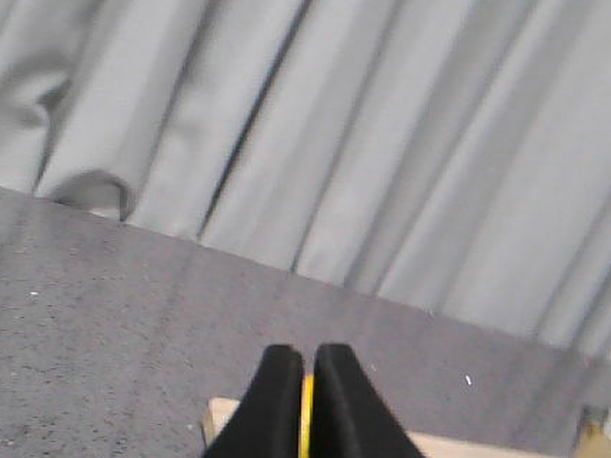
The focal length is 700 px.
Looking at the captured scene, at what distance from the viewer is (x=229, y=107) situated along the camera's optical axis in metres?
0.73

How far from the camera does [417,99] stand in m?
0.78

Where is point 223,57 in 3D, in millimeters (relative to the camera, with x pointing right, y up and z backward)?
(-86, 180, -731)

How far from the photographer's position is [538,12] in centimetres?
76.7

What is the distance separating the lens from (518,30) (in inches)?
30.92

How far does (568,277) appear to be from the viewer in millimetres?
946

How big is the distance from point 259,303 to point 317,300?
0.09 m

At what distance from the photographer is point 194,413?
0.49 metres

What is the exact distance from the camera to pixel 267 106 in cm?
75.3

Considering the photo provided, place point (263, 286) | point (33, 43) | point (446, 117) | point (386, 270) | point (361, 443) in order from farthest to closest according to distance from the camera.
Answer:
point (386, 270), point (446, 117), point (263, 286), point (33, 43), point (361, 443)

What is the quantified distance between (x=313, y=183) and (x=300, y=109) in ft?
0.31

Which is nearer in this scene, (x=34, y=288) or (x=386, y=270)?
(x=34, y=288)

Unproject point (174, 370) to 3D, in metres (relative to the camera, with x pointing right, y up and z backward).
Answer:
(-0.098, -0.106, -0.538)

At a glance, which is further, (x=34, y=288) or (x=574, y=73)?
(x=574, y=73)

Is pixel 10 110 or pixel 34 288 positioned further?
pixel 10 110

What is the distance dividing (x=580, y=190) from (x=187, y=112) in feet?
1.63

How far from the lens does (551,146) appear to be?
0.86 meters

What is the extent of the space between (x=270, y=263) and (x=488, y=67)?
0.34m

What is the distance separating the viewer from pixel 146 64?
682 millimetres

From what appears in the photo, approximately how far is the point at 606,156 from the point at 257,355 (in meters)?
0.53

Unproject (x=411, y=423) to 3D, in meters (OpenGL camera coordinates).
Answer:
(0.093, -0.169, -0.625)

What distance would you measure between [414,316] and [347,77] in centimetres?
30.6

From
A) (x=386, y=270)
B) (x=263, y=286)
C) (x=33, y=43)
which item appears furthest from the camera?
(x=386, y=270)
